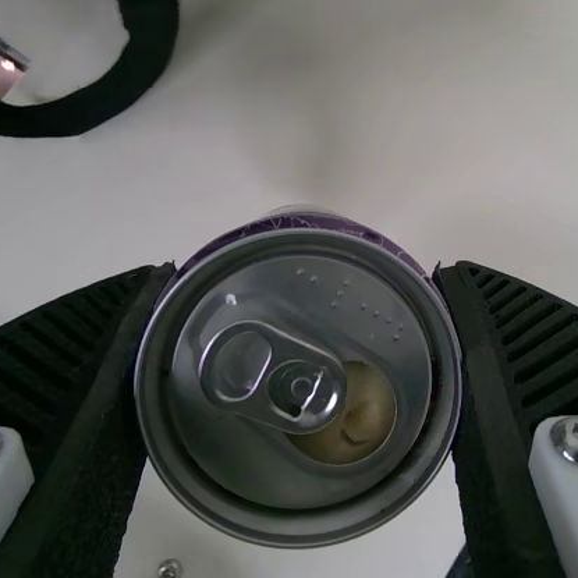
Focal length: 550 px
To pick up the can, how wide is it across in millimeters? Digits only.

56

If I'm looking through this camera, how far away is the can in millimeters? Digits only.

90

